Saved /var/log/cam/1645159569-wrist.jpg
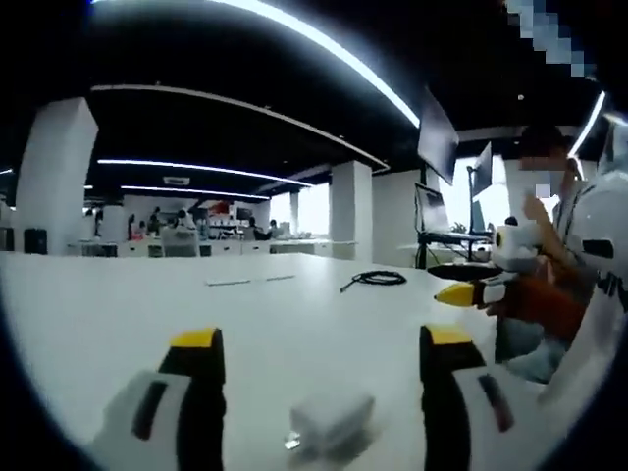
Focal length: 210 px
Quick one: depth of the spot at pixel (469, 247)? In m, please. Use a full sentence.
The distance from the camera to the spot at pixel (469, 247) comes out to 1.39 m.
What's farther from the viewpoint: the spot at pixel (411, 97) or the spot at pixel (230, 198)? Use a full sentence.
Of the pair the spot at pixel (411, 97) and the spot at pixel (230, 198), the one farther out is the spot at pixel (230, 198).
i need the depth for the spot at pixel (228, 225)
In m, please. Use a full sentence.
Looking through the camera, the spot at pixel (228, 225) is about 5.44 m away.
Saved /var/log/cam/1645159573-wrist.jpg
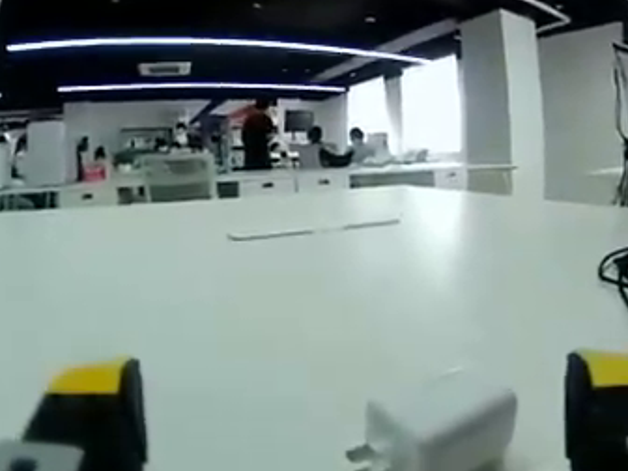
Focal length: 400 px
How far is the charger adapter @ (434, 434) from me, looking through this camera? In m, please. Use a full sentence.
The charger adapter @ (434, 434) appears at a camera distance of 0.11 m.
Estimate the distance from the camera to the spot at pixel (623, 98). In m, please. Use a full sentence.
The estimated depth of the spot at pixel (623, 98) from the camera is 0.70 m.
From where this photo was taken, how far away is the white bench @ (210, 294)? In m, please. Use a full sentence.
In camera coordinates, the white bench @ (210, 294) has a depth of 0.36 m.
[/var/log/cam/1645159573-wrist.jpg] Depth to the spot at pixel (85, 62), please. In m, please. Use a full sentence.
The spot at pixel (85, 62) is at a depth of 4.67 m.
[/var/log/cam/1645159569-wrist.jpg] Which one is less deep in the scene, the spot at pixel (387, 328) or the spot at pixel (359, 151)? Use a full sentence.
Between the spot at pixel (359, 151) and the spot at pixel (387, 328), the nearer to the camera turns out to be the spot at pixel (387, 328).
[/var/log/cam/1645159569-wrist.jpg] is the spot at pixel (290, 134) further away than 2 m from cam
Yes.
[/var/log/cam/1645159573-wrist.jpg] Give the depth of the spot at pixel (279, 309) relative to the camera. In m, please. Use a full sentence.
The spot at pixel (279, 309) has a depth from the camera of 0.32 m.
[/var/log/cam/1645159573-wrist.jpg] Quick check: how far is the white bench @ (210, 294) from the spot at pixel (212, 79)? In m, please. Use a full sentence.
A straight line from the white bench @ (210, 294) to the spot at pixel (212, 79) would be 6.07 m long.
